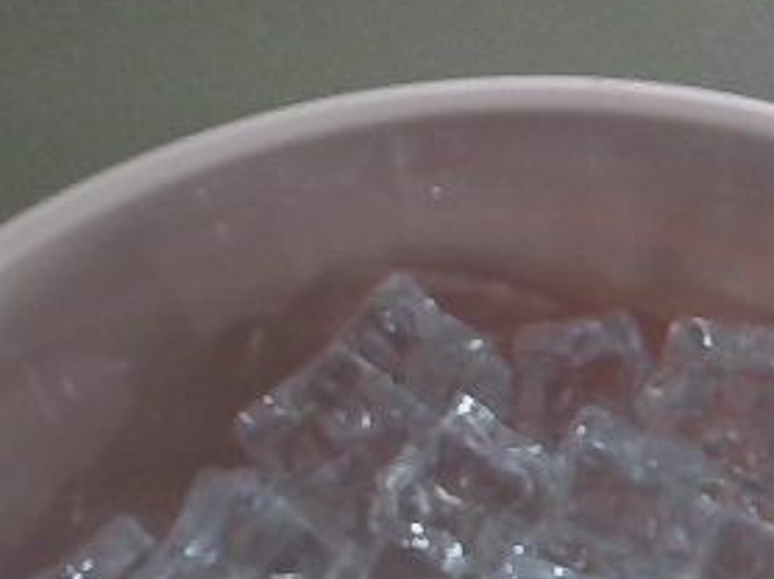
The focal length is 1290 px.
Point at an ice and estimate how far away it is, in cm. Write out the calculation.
Position in the image: (572, 363)
Edges: (514, 386), (646, 366)
Span in the image = sqrt((646 - 514)^2 + (386 - 366)^2) = 134 px
Physical span ≈ 1.9 cm
Depth = focal length * physical span / span in the image = 1290 * 1.9 / 134 = 18.3 cm
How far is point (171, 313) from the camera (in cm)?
15.3
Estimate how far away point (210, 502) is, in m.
0.184
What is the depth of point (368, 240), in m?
0.161
